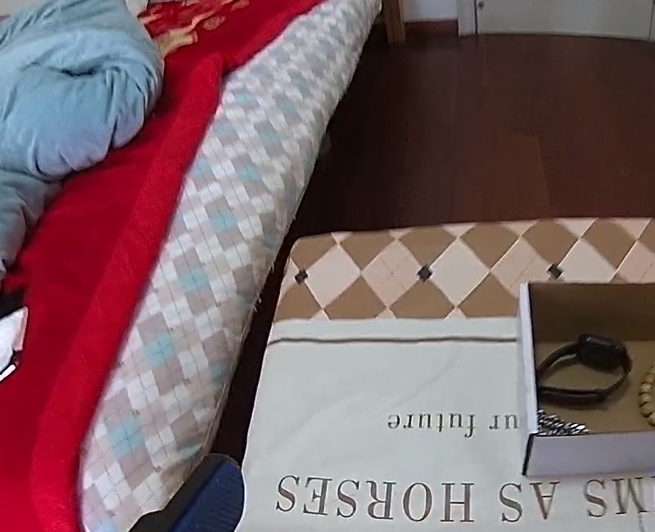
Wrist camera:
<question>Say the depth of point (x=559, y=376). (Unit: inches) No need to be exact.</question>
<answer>About 14 inches.</answer>
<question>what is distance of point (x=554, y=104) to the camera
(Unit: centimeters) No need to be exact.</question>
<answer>About 144 centimeters.</answer>
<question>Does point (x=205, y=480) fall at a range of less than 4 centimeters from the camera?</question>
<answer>No.</answer>
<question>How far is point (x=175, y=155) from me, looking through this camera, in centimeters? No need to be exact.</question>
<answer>About 62 centimeters.</answer>
